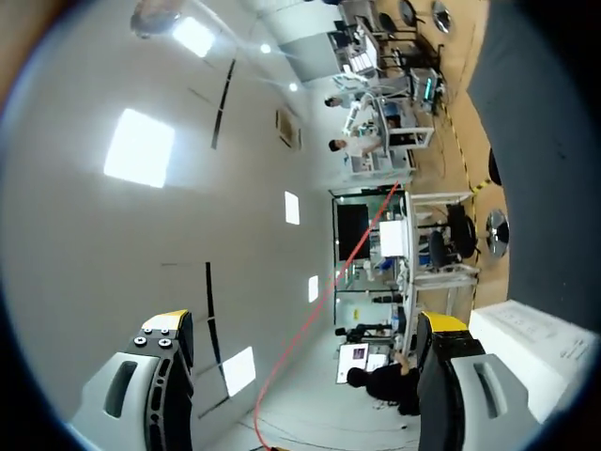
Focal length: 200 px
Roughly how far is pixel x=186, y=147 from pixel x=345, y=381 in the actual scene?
The real-world distance between pixel x=186, y=147 and pixel x=345, y=381 is approximately 326 cm.
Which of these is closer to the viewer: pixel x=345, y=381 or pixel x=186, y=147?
Of the two, pixel x=345, y=381 and pixel x=186, y=147, the one nearest the camera is pixel x=186, y=147.
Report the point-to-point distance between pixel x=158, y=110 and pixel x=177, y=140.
The distance separating pixel x=158, y=110 and pixel x=177, y=140 is roughly 39 cm.
